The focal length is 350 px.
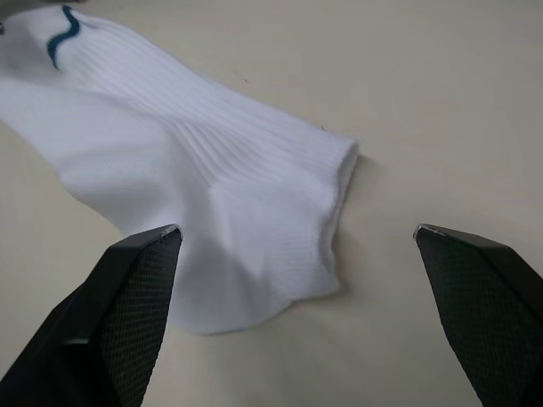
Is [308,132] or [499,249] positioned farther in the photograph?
[308,132]

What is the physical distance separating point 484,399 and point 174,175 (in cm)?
11.3

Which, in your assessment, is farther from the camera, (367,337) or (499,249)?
(367,337)

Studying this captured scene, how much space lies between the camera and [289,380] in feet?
0.361

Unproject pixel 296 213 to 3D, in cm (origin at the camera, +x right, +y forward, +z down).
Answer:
(0.9, 12.1, 0.3)

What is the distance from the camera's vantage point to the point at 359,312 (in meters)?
0.114

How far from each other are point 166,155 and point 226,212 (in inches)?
1.35

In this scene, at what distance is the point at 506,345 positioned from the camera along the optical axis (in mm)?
64

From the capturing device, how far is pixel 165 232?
8.9 centimetres

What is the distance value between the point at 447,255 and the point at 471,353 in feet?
0.074

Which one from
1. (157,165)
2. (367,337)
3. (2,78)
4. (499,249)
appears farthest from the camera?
(2,78)

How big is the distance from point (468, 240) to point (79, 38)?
8.34 inches

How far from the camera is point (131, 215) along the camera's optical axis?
0.439 feet

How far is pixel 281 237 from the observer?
0.391 ft

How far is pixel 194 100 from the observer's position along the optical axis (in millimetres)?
163

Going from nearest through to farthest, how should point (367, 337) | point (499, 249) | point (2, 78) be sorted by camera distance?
point (499, 249) < point (367, 337) < point (2, 78)

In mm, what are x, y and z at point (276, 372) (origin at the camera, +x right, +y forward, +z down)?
(2, 112, 54)

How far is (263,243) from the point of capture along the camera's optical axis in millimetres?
120

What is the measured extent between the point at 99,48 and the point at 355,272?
17.5 centimetres

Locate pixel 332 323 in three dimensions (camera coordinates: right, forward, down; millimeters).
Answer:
(20, 115, 40)

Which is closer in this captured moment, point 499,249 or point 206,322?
point 499,249

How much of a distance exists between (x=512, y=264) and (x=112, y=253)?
3.24 inches

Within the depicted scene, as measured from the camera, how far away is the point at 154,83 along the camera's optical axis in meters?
0.167
